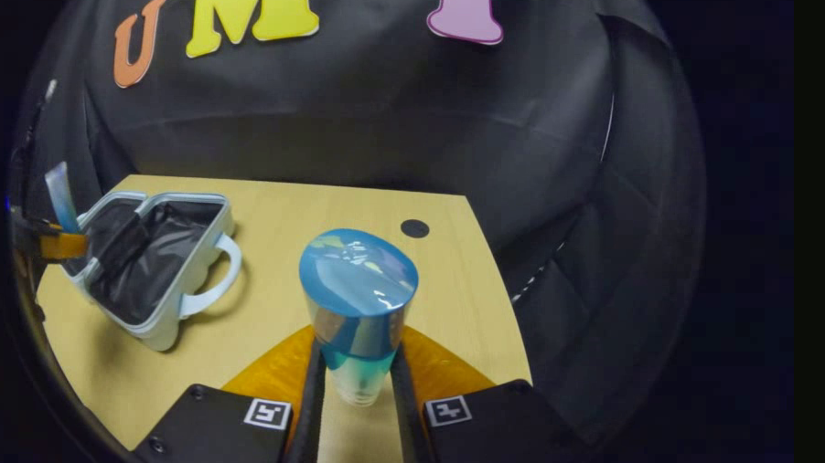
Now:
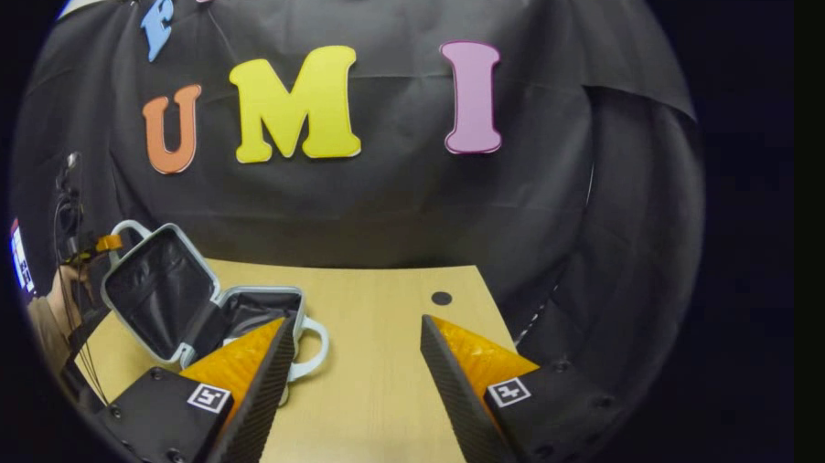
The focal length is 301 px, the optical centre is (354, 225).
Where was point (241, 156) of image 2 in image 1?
[191, 50]
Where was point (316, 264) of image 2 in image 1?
[265, 176]
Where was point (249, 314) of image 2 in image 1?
[172, 229]
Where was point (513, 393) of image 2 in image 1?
on the gripper
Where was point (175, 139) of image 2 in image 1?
[137, 50]
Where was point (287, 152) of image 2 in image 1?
[236, 38]
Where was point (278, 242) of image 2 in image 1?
[226, 149]
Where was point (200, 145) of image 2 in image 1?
[157, 50]
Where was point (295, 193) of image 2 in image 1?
[244, 84]
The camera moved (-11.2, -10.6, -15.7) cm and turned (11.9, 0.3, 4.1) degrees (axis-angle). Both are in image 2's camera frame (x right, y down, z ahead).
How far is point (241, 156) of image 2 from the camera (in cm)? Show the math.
In image 1: (191, 50)
Lens distortion: too large to triangulate
Estimated depth ≈ 77.6 cm
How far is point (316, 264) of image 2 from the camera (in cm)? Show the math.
In image 1: (265, 176)
Lens distortion: too large to triangulate
Estimated depth ≈ 89.9 cm
